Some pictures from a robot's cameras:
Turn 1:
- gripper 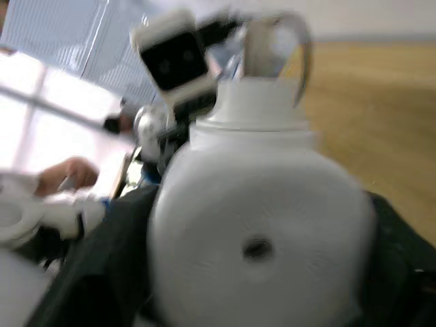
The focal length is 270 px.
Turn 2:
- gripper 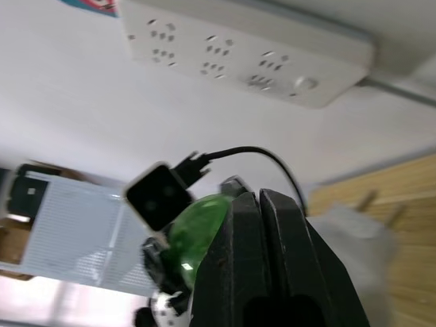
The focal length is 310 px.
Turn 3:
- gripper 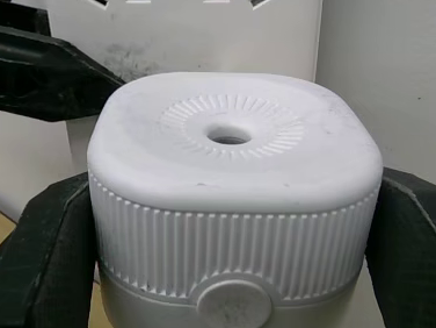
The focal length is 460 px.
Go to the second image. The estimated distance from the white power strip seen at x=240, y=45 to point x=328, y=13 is 6.4 centimetres.
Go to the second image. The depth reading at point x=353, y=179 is 54.5 centimetres.
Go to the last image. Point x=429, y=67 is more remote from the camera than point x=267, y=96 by 4.4 centimetres.
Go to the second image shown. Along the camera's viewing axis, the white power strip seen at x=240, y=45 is 21.8 centimetres out.
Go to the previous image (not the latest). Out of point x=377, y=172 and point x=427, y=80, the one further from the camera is point x=377, y=172.
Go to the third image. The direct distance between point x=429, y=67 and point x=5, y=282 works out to 14.5 centimetres.
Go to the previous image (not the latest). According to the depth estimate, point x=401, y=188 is 40.8 centimetres from the camera.
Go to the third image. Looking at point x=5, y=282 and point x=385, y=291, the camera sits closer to point x=5, y=282.
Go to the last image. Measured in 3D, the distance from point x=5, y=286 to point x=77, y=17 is 10.0 centimetres.
